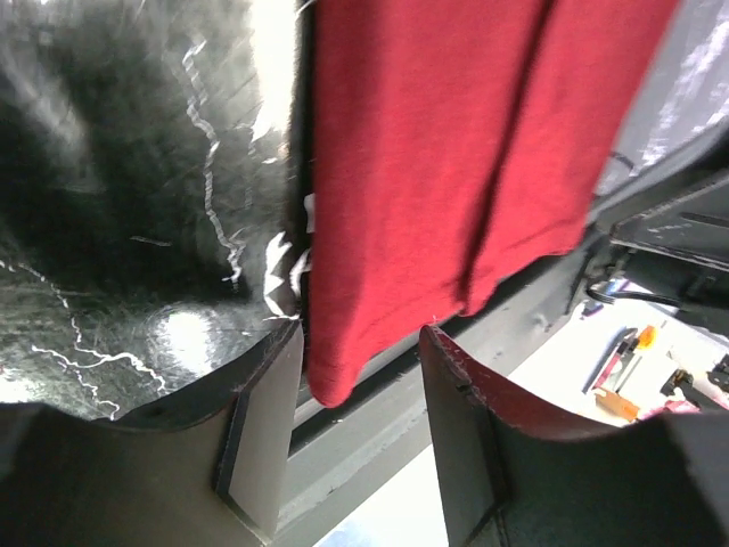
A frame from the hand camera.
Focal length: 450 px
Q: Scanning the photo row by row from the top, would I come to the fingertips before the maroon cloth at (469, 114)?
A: no
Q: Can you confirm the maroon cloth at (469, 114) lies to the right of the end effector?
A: yes
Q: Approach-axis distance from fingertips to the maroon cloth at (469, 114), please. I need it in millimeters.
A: approximately 71 mm
